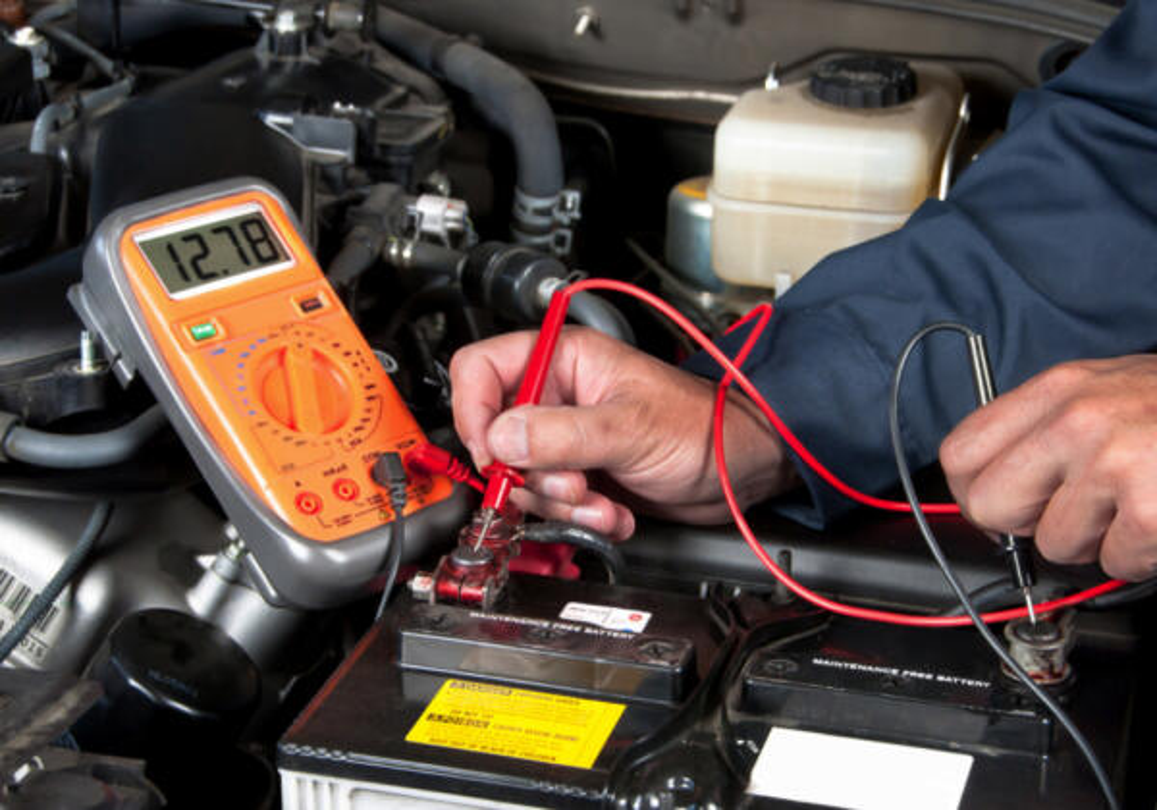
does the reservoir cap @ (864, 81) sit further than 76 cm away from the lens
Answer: yes
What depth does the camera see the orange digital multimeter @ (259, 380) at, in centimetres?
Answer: 96.9 cm
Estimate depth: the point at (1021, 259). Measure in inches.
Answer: 43.0 in
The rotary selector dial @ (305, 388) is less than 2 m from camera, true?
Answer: yes
